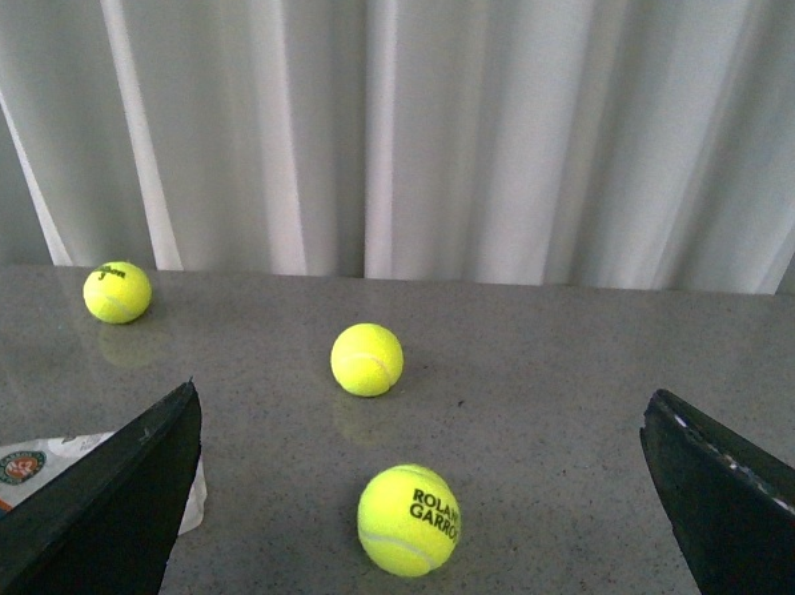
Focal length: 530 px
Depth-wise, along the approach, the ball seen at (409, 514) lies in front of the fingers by 132 millimeters.
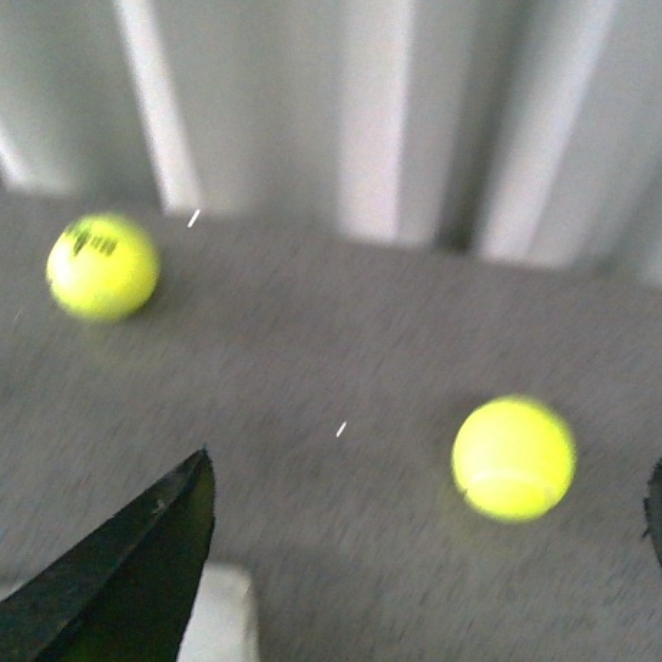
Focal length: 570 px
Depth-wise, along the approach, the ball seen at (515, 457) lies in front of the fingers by 151 millimeters.
